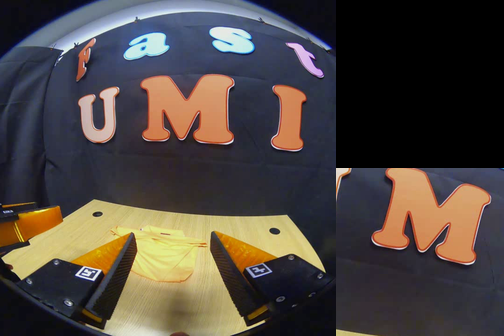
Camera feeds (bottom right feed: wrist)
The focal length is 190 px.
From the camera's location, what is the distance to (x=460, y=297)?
2.280ft

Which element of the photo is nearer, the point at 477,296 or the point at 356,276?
the point at 356,276

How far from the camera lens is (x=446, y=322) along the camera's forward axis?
2.320 ft

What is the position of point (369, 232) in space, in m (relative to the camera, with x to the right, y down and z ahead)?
(-0.163, -0.075, 0.592)

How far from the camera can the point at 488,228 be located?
669 mm

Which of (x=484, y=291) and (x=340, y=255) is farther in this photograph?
(x=484, y=291)

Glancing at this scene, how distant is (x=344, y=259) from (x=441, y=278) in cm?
35.1

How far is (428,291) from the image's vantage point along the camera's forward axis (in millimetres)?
672

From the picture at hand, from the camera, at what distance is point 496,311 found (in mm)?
748

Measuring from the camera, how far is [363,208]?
0.576 m

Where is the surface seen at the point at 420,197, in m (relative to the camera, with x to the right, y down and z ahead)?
(0.012, -0.210, 0.606)

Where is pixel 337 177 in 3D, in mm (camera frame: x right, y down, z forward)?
(-250, -299, 538)

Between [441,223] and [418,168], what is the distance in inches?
9.18

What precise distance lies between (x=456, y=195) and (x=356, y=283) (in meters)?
0.504

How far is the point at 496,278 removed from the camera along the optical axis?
0.714 meters

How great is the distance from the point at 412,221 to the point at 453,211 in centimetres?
15.4

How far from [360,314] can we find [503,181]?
0.835 m

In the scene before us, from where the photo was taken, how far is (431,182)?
610 millimetres

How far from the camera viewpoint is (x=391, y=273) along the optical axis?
0.632m

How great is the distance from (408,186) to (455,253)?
0.307 m
